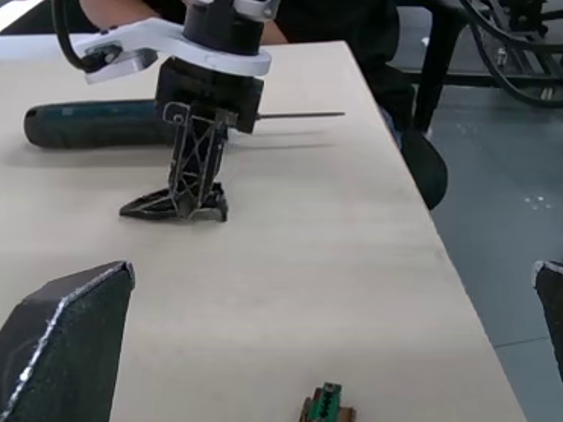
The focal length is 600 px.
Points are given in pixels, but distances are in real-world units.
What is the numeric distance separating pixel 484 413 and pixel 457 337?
0.050 m

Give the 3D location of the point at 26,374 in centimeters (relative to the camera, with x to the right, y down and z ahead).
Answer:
(-2.8, 1.8, 6.3)

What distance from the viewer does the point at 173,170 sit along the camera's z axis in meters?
0.400

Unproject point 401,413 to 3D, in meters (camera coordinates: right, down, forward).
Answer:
(0.058, 0.099, 0.286)

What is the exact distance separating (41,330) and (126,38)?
13.21 inches

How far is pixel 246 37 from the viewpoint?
37.6cm

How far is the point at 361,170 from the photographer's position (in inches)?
18.31

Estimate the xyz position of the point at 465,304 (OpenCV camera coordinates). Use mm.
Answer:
(107, 54, 345)

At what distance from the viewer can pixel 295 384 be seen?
30.2 cm

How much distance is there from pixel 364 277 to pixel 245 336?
8.6cm

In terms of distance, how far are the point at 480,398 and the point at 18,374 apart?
0.271 metres

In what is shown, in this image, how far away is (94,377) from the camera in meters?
0.081

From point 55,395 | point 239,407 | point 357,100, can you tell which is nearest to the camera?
point 55,395

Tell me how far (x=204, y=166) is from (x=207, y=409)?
6.59 inches

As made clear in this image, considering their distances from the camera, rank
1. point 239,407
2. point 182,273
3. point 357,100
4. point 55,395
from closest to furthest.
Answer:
point 55,395, point 239,407, point 182,273, point 357,100

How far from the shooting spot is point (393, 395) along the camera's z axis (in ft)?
0.967

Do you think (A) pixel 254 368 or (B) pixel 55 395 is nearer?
(B) pixel 55 395

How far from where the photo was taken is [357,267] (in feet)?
1.229

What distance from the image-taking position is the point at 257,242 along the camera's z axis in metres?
0.397

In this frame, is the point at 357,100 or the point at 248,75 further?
the point at 357,100

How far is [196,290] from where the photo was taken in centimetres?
36.2

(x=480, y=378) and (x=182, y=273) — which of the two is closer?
(x=480, y=378)

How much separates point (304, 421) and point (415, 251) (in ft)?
0.497
